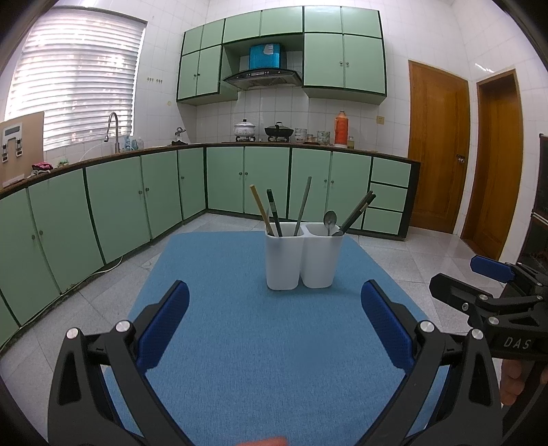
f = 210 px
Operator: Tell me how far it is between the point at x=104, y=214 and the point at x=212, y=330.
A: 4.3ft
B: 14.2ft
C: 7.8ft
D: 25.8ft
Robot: A
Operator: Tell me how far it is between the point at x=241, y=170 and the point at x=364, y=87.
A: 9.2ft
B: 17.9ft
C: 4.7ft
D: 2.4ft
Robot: C
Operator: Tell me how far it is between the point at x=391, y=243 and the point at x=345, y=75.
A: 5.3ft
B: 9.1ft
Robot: A
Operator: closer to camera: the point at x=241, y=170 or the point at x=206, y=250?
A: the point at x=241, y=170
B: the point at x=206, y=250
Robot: B
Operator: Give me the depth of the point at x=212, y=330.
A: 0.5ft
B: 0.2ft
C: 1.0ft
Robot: C
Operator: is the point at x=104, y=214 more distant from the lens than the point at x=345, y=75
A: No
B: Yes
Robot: A
